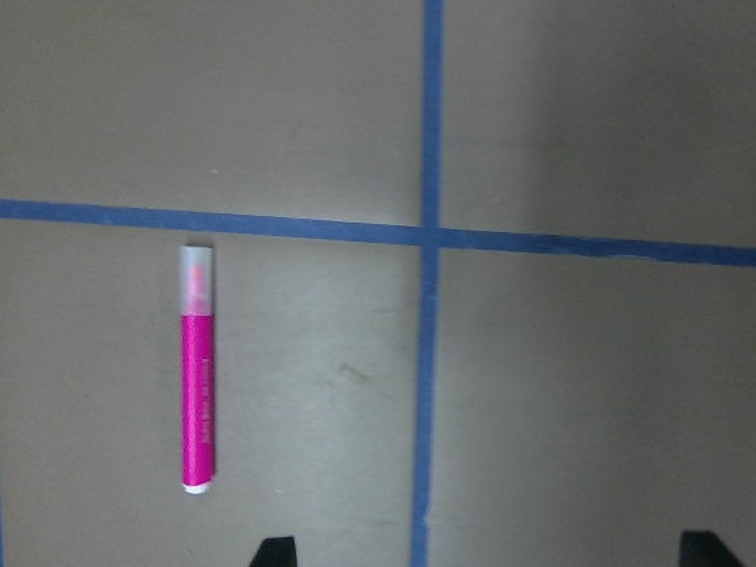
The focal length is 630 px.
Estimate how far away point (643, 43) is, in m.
0.317
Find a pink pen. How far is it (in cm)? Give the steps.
Location: (196, 259)
Edge pixels: (196, 247), (198, 493)
Span in pixels = √((198 − 196)² + (493 − 247)²) = 246 px
Physical span ≈ 13.6 cm
Distance from the camera = focal length × physical span / span in pixels = 630 × 13.6 / 246 = 34.8 cm
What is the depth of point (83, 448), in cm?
35.0
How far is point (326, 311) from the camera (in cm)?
33.8
